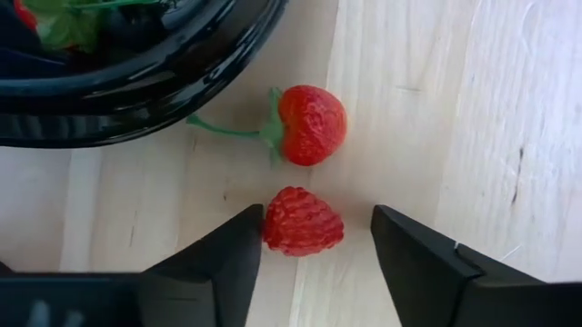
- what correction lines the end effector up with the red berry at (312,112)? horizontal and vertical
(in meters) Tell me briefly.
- 0.004m to the left and 0.039m up.
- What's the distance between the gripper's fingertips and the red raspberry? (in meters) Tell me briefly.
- The red raspberry is 0.019m away.
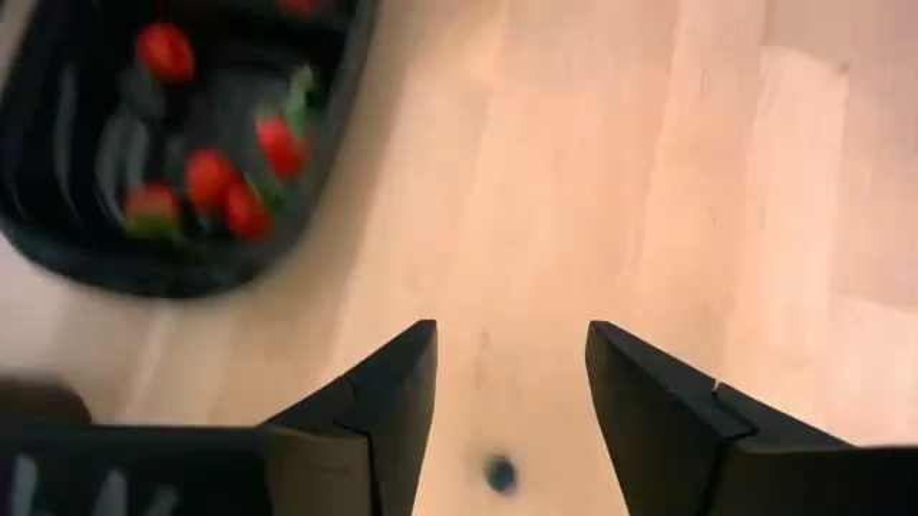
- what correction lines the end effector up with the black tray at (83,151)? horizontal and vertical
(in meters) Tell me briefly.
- 0.206m to the left and 0.029m up.
